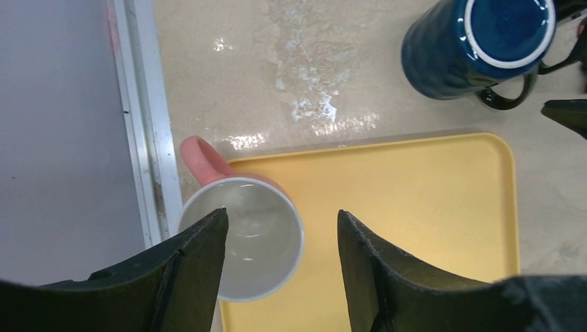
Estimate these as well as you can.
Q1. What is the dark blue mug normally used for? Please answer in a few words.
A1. Holding drinks.

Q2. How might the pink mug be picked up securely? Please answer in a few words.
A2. By its rim or handle.

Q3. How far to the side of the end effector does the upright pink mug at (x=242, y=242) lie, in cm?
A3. 3.2 to the left

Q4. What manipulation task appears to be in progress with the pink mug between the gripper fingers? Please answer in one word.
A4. Grasping

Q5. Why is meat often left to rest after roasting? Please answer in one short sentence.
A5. Resting helps the meat retain its juices when it is cut.

